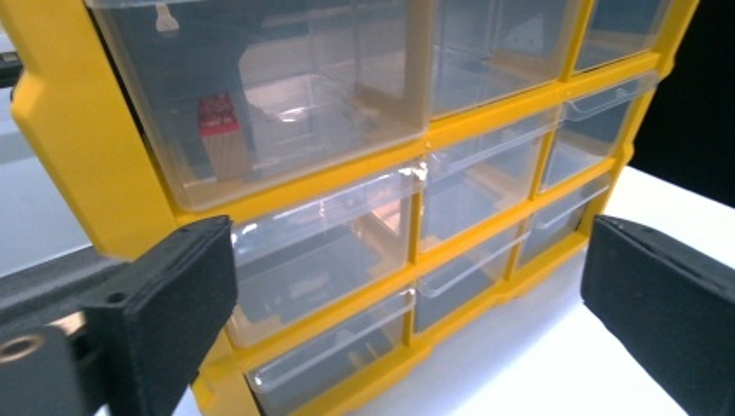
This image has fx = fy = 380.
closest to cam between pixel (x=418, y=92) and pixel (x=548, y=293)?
I'd say pixel (x=418, y=92).

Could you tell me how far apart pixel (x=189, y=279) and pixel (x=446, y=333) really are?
They're about 11.2 inches apart.

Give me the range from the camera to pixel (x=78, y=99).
Its depth is about 3.8 inches.

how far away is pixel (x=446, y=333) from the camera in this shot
It's 12.7 inches away.

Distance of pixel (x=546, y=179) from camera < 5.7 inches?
Nope

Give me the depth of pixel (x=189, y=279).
About 2.9 inches.

